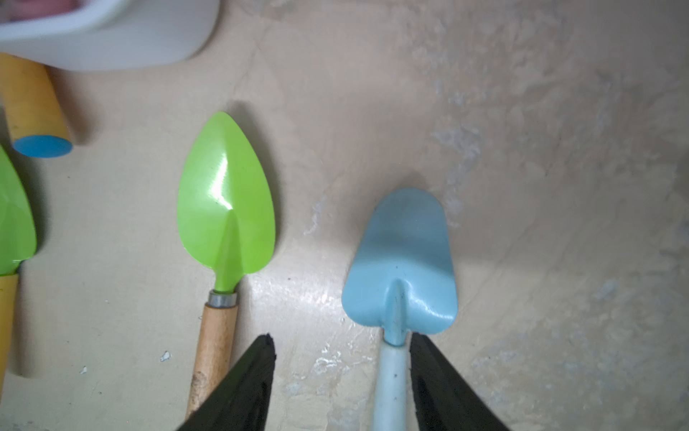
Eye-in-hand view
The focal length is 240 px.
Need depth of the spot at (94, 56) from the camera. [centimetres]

15.0 centimetres

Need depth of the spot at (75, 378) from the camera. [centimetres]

21.1 centimetres

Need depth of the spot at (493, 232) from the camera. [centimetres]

15.8 centimetres

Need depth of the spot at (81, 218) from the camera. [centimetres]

19.3 centimetres

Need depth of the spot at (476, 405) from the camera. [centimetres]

6.2 centimetres

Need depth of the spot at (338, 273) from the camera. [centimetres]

17.3 centimetres

